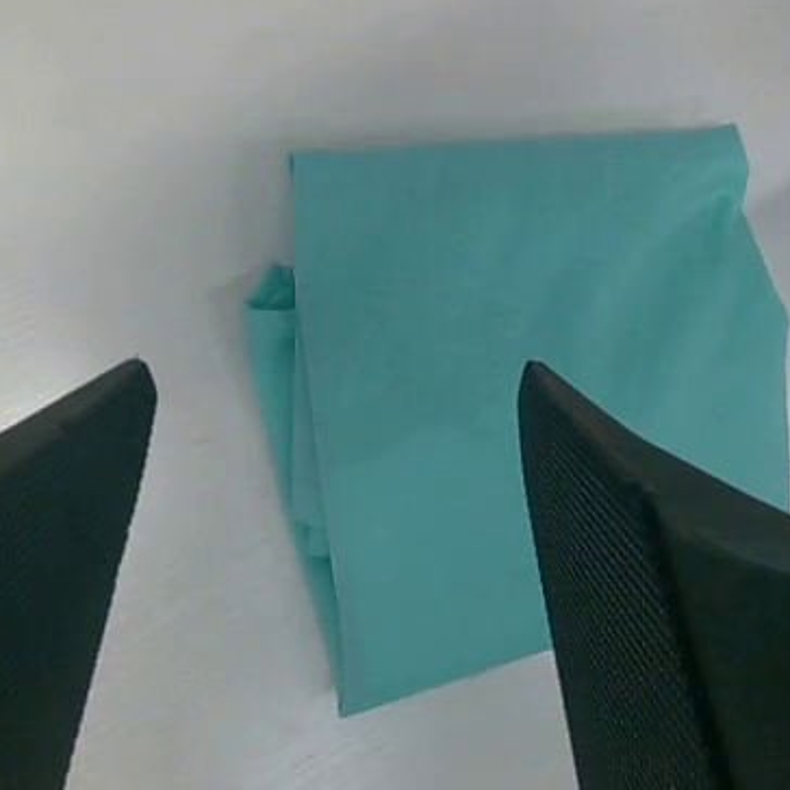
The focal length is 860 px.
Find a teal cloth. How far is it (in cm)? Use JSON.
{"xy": [597, 257], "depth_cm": 37.2}
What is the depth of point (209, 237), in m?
0.36
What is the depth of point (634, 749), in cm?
8.5
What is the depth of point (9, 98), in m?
0.35
